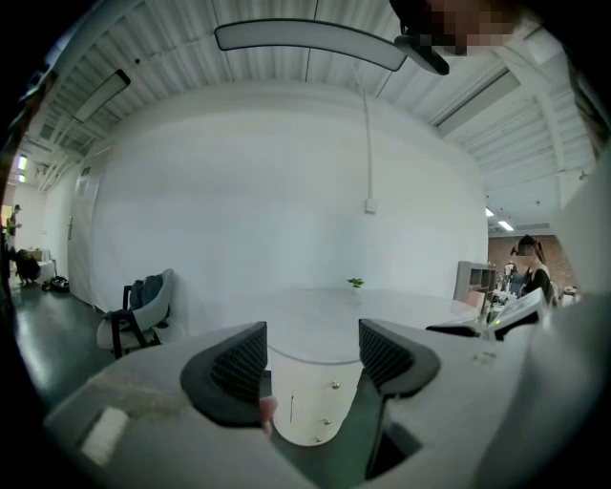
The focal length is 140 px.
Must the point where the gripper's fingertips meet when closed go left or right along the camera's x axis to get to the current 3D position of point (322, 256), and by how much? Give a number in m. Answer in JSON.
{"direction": "right", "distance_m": 0.060}

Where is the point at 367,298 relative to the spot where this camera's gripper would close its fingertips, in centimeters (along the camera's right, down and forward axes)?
(36.7, 27.4, 78.7)

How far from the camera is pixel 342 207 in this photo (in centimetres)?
86.2

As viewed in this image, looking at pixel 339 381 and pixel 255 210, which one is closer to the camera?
pixel 339 381

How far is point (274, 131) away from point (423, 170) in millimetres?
1232

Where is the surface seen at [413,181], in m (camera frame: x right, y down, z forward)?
(0.824, -0.543, 0.943)

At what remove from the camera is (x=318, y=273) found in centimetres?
84.9

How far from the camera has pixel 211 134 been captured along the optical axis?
0.722 metres

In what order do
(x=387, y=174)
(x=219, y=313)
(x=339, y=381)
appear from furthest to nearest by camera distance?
(x=387, y=174) → (x=219, y=313) → (x=339, y=381)

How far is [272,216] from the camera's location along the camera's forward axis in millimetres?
806

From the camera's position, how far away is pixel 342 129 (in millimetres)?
852

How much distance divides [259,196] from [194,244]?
0.500 meters

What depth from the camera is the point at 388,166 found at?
0.906 meters

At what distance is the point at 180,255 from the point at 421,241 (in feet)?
5.588

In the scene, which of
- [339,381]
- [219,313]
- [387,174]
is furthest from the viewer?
[387,174]

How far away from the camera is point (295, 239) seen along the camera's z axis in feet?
2.713

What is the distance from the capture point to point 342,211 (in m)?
0.863

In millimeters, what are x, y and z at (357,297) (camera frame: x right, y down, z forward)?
(304, 313, 886)

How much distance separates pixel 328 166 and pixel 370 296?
0.901 m

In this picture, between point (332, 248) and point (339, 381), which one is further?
point (332, 248)

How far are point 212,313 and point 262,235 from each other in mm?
598

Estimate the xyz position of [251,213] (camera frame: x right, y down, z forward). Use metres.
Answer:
(-0.345, -0.211, 0.788)

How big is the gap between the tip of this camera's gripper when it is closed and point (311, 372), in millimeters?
387

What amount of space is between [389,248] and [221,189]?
1.161 meters

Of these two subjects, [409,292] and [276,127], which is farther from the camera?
[409,292]

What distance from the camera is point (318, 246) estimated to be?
2.777 ft

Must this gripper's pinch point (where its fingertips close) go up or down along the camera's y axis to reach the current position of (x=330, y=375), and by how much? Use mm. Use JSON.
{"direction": "down", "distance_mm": 320}
